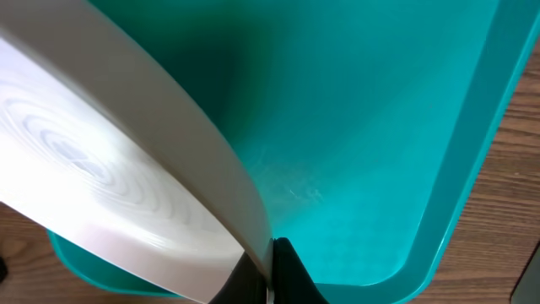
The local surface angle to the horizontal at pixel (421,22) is 0°.
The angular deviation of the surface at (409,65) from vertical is 89°.
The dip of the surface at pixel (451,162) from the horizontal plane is 53°.
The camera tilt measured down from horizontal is 65°.
